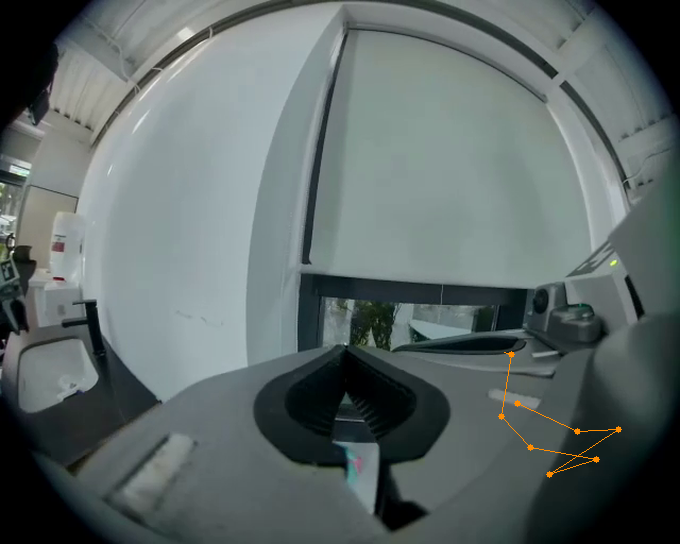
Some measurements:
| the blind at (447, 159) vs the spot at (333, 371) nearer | the spot at (333, 371) |
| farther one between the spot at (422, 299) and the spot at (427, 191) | the spot at (422, 299) |
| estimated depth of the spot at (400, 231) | 358 mm |
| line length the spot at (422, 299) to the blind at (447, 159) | 409 mm |
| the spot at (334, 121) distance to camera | 367 mm |
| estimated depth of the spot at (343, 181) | 367 mm |
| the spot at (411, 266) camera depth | 359 mm |
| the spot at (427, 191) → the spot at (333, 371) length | 436 mm |
